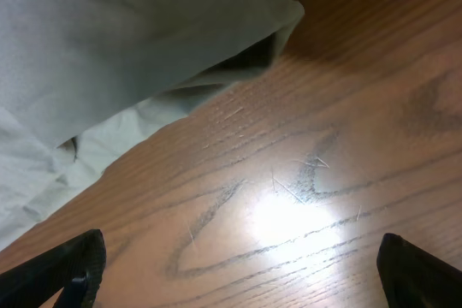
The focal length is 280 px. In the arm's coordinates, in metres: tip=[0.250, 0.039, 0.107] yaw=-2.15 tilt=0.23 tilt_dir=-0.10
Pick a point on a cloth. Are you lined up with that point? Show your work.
Cloth: pixel (159, 44)
Spot straight below the gripper: (259, 163)
Offset right in the image ≈ -0.045 m
Offset up in the image ≈ 0.076 m
Image right, in the arm's axes = (cos(yaw), sin(yaw)) = (cos(-2.15), sin(-2.15)) = (-0.547, -0.837)
Image up, in the arm's axes = (-sin(yaw), cos(yaw)) = (0.837, -0.547)
Move = offset right * image right + offset up * image up = -0.045 * (-0.547, -0.837) + 0.076 * (0.837, -0.547) = (0.088, -0.004) m
Target = tip + move = (0.250, 0.039) + (0.088, -0.004) = (0.338, 0.035) m
Distance to move = sqrt(0.088^2 + (-0.004)^2) = 0.088 m
Lined up (within 0.02 m)? 0.088 >= 0.02, so no
